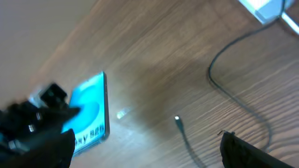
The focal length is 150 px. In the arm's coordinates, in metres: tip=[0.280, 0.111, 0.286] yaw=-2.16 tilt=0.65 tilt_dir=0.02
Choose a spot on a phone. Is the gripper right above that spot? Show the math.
Phone: at (91, 109)
Spot straight below the gripper: (197, 109)
Error right in the image: about -0.116 m
Error up in the image: about 0.009 m
Image right, in the arm's axes = (cos(yaw), sin(yaw)) = (cos(-2.16), sin(-2.16)) = (-0.556, -0.831)
Image up, in the arm's axes = (-sin(yaw), cos(yaw)) = (0.831, -0.556)
Move = error right * image right + error up * image up = -0.116 * (-0.556, -0.831) + 0.009 * (0.831, -0.556) = (0.072, 0.091) m
Goal = tip + move = (0.280, 0.111) + (0.072, 0.091) = (0.352, 0.202) m
Length of the move = sqrt(0.072^2 + 0.091^2) = 0.116 m
Lined up (within 0.02 m)? 0.116 >= 0.02, so no
